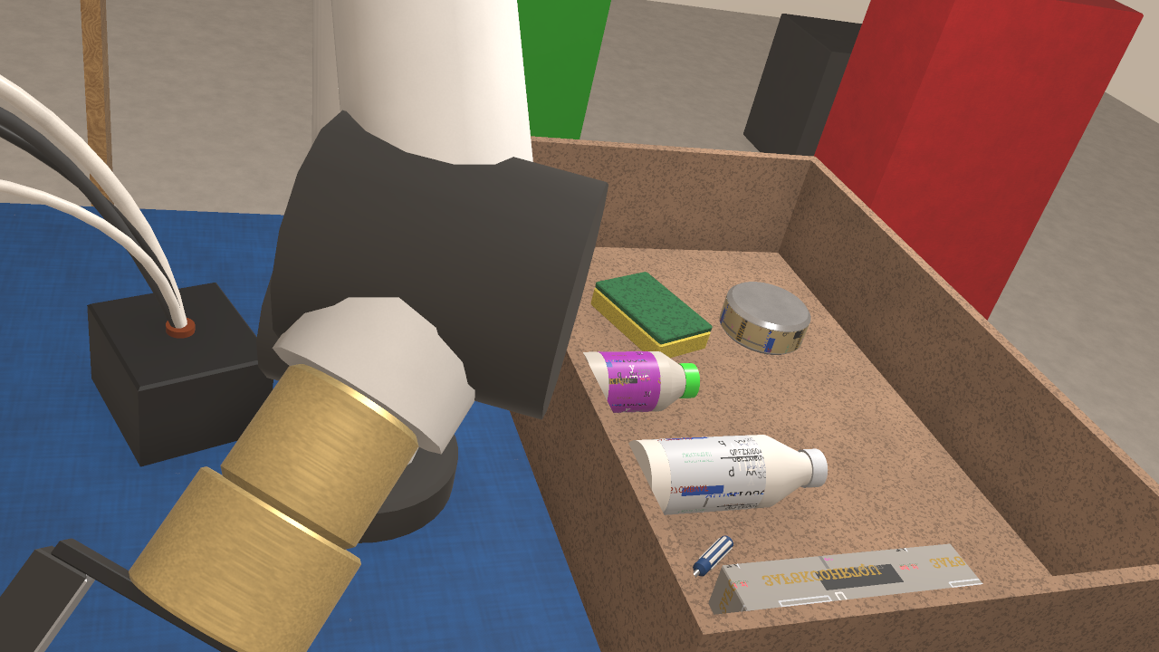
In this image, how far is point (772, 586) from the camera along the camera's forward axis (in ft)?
1.983

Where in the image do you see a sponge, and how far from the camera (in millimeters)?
(650, 315), 951 millimeters

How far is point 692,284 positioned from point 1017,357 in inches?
13.40

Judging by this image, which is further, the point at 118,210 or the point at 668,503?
the point at 668,503

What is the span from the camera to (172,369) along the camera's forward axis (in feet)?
2.249

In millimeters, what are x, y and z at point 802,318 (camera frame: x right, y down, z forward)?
(216, -7, 990)

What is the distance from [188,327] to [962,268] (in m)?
2.534

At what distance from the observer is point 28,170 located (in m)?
2.797

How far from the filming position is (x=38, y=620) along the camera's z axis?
0.368m

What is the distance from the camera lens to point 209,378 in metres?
0.693

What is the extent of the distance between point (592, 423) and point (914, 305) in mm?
429

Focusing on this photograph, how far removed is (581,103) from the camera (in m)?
3.173

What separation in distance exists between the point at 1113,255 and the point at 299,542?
13.733ft

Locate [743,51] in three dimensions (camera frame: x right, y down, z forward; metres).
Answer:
(0.830, -1.387, 5.172)

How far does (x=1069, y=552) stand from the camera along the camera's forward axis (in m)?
0.790

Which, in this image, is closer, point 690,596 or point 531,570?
point 690,596

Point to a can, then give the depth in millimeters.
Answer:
[764, 318], 975 millimeters

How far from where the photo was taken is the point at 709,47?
509.8cm

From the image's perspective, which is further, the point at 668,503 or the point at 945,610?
the point at 668,503
